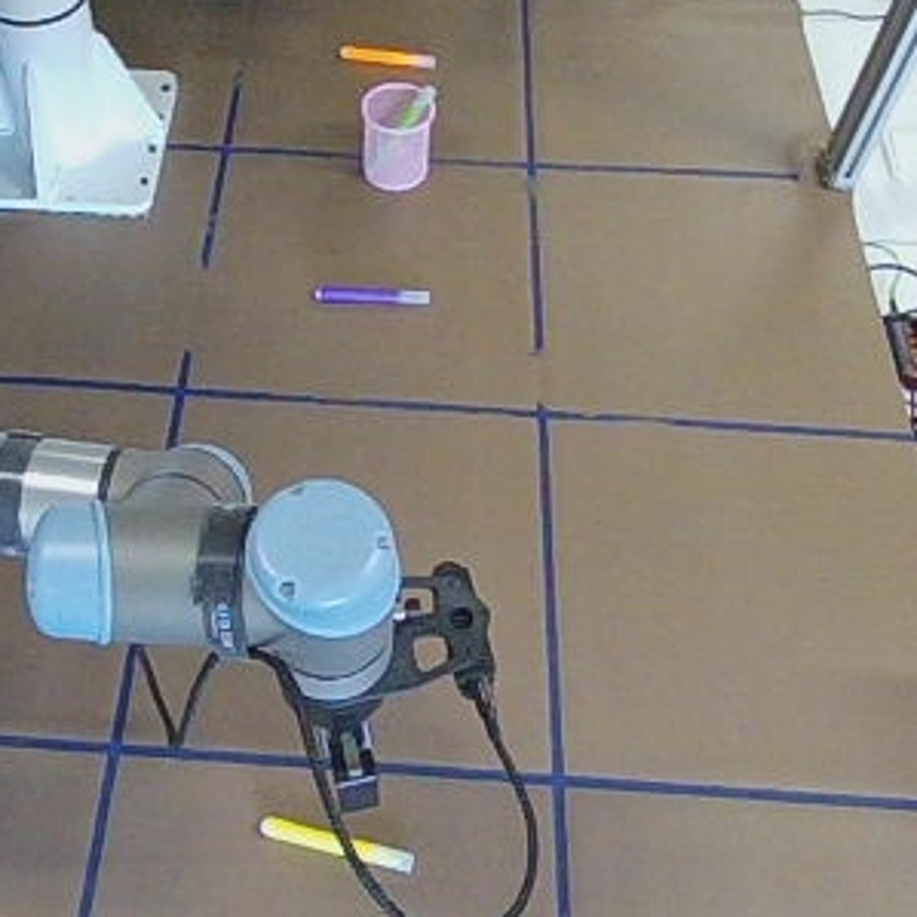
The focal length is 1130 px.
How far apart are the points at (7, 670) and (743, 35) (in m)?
1.324
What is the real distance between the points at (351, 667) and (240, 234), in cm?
86.1
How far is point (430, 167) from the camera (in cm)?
145.8
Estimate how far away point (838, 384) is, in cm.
126.1
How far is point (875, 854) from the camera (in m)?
0.972
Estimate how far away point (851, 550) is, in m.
1.145
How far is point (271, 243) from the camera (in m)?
1.388
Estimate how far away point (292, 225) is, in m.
1.406
